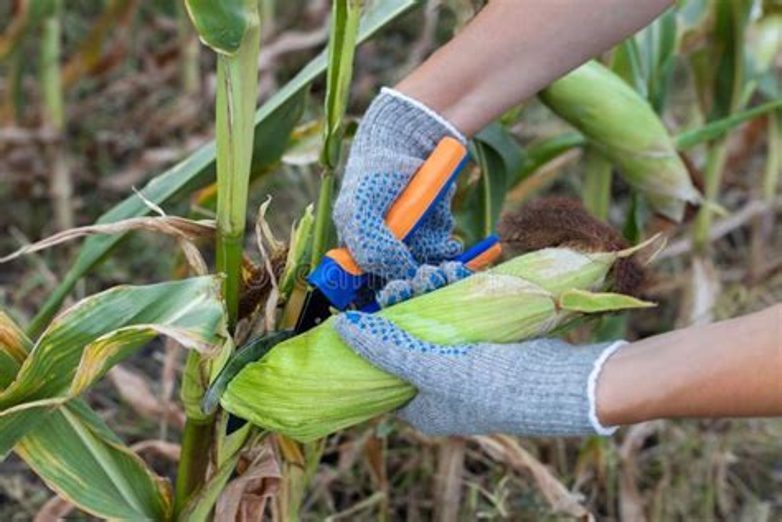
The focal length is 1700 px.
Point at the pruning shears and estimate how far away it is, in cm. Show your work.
Pixel: (350, 276)
Opposite edges: (202, 405), (466, 161)
Size in pixels = sqrt((466 - 202)**2 + (405 - 161)**2) = 359 px
Physical size ~ 23.4 cm
Depth = focal length * physical size / size in pixels = 1700 * 23.4 / 359 = 110.8 cm
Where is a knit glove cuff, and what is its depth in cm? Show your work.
Pixel: (400, 129)
Opposite edges: (357, 134), (461, 132)
Size in pixels = sqrt((461 - 357)**2 + (134 - 132)**2) = 104 px
Physical size ~ 6.9 cm
Depth = focal length * physical size / size in pixels = 1700 * 6.9 / 104 = 112.8 cm
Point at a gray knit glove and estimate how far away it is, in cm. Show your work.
Pixel: (485, 382)
Opposite edges: (343, 339), (614, 428)
Size in pixels = sqrt((614 - 343)**2 + (428 - 339)**2) = 285 px
Physical size ~ 17.0 cm
Depth = focal length * physical size / size in pixels = 1700 * 17.0 / 285 = 101.4 cm
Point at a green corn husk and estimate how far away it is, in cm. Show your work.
Pixel: (442, 316)
Opposite edges: (231, 412), (637, 246)
Size in pixels = sqrt((637 - 231)**2 + (412 - 246)**2) = 439 px
Physical size ~ 26.9 cm
Depth = focal length * physical size / size in pixels = 1700 * 26.9 / 439 = 104.2 cm
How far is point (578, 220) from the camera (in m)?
1.100
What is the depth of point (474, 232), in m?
1.352
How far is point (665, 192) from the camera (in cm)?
136.9
